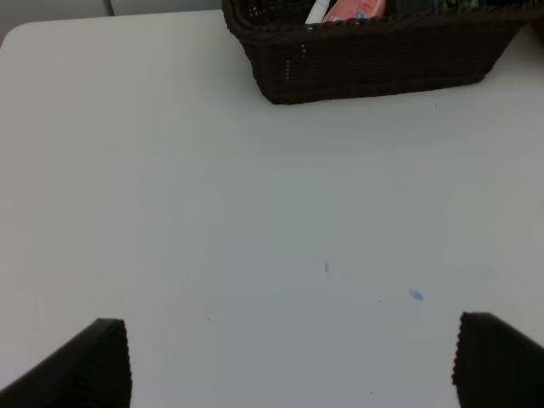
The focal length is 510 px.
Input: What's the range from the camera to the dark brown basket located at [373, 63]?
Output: 50.2 cm
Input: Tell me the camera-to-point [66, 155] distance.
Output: 52.5 cm
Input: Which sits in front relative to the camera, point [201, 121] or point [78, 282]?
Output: point [78, 282]
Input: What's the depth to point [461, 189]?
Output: 48.3 cm
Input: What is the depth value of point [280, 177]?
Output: 49.9 cm
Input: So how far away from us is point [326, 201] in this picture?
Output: 48.0 cm
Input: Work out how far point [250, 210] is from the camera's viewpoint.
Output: 47.7 cm
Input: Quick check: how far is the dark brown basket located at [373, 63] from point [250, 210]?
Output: 18.7 cm
